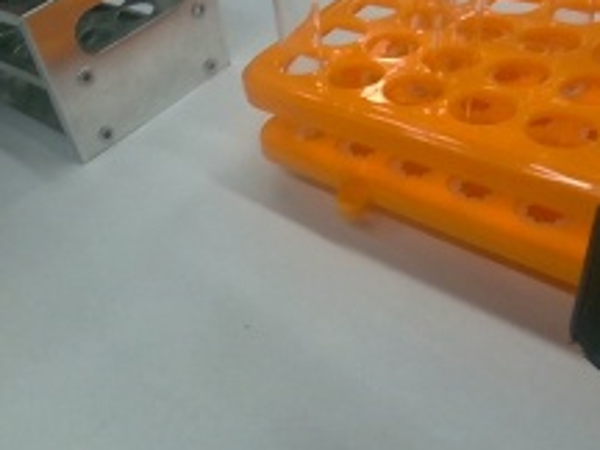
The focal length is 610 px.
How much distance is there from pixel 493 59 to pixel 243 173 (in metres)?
0.11

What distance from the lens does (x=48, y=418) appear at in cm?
17.8

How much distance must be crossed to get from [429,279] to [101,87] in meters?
0.17

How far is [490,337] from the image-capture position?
0.604ft

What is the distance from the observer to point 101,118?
0.27 m

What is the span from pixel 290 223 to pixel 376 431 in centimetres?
8.9

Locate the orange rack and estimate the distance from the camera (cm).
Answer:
(537, 131), 17.7 cm

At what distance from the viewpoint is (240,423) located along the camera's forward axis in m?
0.17

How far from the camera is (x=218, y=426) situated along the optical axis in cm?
17.1

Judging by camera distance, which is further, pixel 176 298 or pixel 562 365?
pixel 176 298

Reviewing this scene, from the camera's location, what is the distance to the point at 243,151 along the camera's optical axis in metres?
0.27

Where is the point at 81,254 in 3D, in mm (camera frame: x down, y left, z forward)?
(12, 86, 231)

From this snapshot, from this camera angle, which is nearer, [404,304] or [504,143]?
[504,143]

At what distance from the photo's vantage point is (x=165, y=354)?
19.2cm

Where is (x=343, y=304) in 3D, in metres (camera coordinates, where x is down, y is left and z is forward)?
(0.026, -0.013, 0.199)

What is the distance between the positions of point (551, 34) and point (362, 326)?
117 millimetres

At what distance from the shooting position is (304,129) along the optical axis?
0.23 metres

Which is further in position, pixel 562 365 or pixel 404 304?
pixel 404 304
